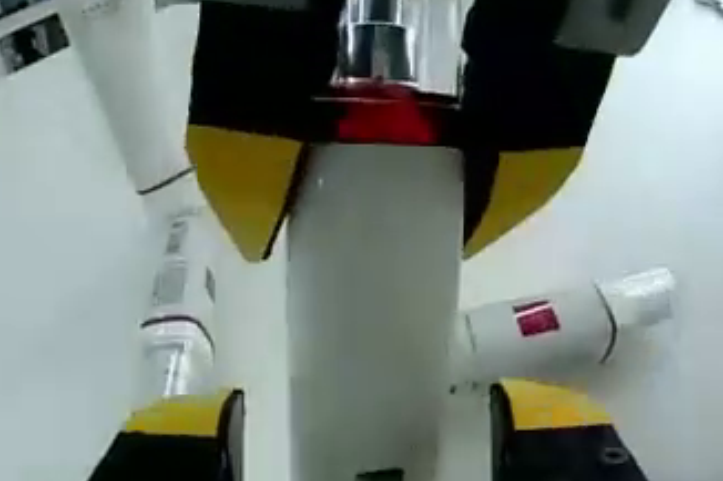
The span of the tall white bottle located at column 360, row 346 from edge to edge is 3.7 cm.
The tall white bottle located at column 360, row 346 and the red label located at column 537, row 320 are 9.3 cm apart.
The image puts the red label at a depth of 15.9 cm.
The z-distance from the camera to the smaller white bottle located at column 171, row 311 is 18.2 cm.
